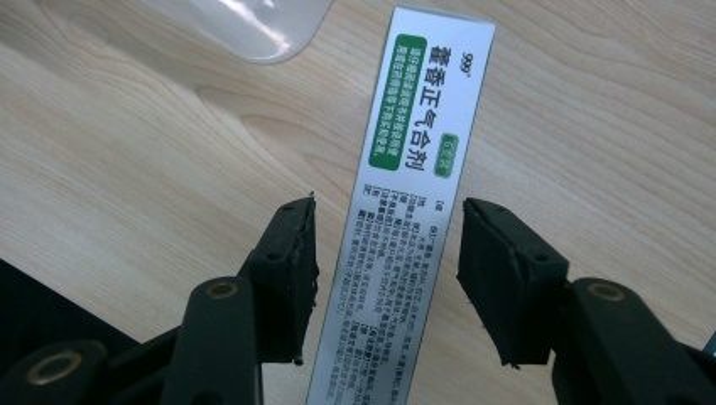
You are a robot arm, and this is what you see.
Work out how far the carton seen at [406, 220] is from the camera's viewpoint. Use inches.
About 3.2 in.
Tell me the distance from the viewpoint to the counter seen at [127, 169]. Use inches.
The depth is 7.7 in.
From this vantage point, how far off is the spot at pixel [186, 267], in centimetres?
Depth: 19.5 cm.
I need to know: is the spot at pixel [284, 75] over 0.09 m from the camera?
yes
